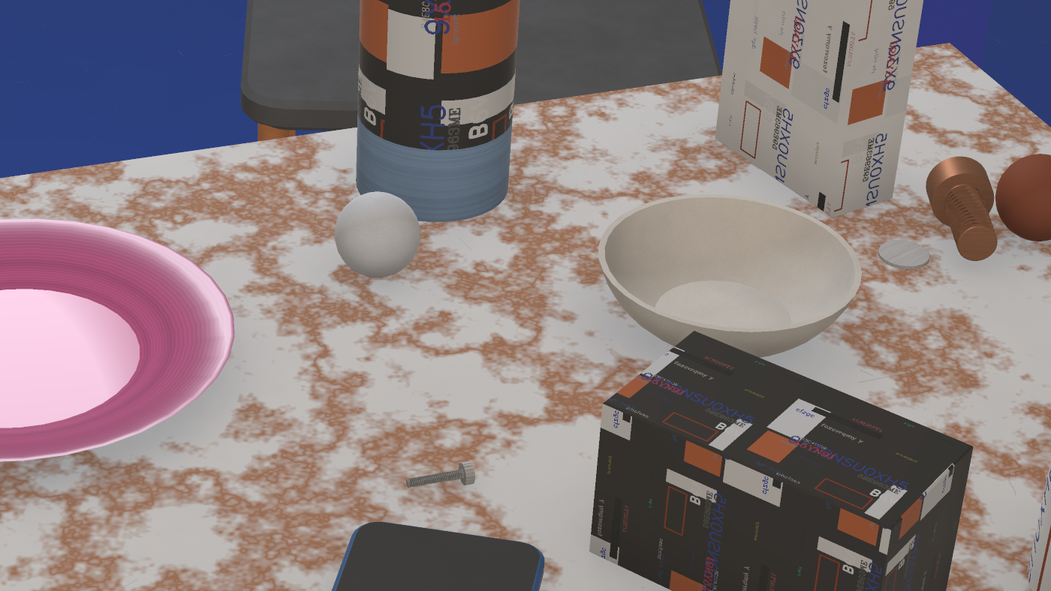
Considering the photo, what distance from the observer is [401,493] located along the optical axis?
101.0 cm

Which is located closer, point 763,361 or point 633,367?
point 763,361

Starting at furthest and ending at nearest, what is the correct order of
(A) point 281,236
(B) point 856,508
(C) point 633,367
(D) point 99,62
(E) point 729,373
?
(D) point 99,62 > (A) point 281,236 > (C) point 633,367 > (E) point 729,373 > (B) point 856,508

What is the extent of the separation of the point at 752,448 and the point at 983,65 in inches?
98.67

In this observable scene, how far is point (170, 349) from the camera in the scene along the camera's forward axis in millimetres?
1072

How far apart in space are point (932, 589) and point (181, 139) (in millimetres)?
2186

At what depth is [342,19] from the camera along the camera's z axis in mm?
2309

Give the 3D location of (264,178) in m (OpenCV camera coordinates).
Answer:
(-0.130, -0.058, 1.223)

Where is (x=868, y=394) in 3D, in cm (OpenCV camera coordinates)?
(15.2, 4.4, 109.2)

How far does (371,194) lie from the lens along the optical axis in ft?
3.731

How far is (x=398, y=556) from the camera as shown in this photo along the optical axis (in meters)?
0.961

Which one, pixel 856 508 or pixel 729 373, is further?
pixel 729 373

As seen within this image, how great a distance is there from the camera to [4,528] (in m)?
0.976

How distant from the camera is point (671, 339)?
108.5 cm

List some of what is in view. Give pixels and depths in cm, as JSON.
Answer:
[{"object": "bowl", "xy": [729, 271], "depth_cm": 116.0}, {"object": "bolt", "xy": [461, 473], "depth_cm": 101.4}]

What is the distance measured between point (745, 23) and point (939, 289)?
0.568 feet

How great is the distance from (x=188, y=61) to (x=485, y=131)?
2096 mm

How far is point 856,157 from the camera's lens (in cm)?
121.0
